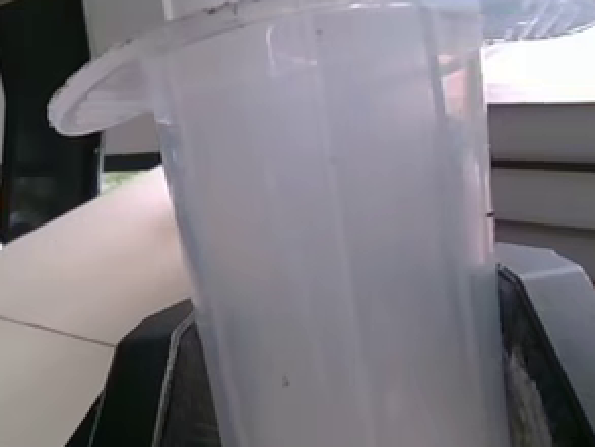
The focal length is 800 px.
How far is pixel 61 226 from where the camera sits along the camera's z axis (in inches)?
27.08

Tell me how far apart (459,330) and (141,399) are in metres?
0.03

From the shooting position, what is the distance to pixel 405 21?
0.247 ft

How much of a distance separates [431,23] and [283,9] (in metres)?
0.01

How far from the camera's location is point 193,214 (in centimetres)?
8.2

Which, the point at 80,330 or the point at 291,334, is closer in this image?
the point at 291,334

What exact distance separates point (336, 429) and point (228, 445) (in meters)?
0.01

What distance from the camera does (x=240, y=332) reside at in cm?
8.1

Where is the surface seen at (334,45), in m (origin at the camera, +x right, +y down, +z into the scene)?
(0.003, -0.016, 0.075)

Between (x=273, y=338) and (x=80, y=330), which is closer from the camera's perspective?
(x=273, y=338)

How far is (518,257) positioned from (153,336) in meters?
0.04

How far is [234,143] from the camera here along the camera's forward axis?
0.08 meters

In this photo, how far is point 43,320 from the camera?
0.52 meters

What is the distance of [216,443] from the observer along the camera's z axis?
0.09 metres

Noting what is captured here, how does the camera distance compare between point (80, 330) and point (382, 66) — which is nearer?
point (382, 66)

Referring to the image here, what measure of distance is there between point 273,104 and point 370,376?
0.092 feet

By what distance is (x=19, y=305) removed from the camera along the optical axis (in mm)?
543

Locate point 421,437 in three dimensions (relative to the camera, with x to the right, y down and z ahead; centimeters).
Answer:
(1.3, 2.2, 8.1)

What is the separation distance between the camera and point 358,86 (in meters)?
0.08

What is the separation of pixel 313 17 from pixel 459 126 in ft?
0.06

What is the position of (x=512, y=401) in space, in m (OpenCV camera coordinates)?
(0.023, 0.019, 0.084)
